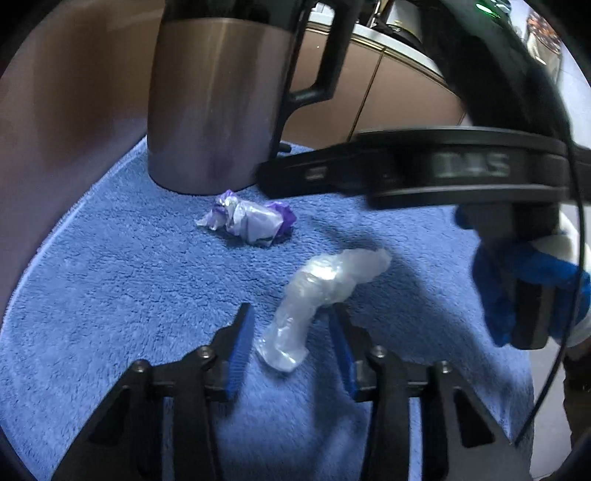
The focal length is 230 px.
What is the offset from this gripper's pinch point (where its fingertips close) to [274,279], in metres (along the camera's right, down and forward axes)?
(-0.012, -0.013, 0.031)

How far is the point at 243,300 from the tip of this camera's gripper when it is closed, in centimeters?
3.5

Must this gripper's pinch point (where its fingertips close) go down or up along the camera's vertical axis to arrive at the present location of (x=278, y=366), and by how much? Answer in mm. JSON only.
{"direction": "down", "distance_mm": 30}

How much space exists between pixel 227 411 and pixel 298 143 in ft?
3.22

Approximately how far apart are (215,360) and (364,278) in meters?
0.11

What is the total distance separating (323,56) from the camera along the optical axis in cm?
17.8

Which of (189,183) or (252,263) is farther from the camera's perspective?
(189,183)

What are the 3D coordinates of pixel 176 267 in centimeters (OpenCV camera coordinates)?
(-8.3, 1.3, 14.6)

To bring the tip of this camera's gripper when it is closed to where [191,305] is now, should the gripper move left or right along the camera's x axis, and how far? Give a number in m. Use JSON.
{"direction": "left", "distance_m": 0.065}

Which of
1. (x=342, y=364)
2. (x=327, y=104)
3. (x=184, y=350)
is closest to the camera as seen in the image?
(x=342, y=364)

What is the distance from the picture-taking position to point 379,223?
0.786 ft

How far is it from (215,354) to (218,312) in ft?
0.20

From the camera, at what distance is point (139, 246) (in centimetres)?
14.7

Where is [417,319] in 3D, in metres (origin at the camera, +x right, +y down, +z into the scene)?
(0.107, 0.061, 0.166)

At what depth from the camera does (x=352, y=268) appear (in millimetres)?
141

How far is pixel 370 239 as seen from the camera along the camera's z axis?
0.712 feet

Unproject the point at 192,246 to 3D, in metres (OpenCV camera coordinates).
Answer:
(-0.076, -0.002, 0.161)

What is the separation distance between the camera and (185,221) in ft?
0.57

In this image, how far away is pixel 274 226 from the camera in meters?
0.17

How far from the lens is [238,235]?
16.7cm

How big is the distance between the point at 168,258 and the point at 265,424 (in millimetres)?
129

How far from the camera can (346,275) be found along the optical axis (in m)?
0.14

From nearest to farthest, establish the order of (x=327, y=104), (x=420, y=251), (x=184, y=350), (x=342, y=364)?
(x=342, y=364) → (x=184, y=350) → (x=420, y=251) → (x=327, y=104)

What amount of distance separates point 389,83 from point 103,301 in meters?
1.01

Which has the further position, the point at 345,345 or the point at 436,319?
the point at 436,319

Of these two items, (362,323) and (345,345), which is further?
(362,323)
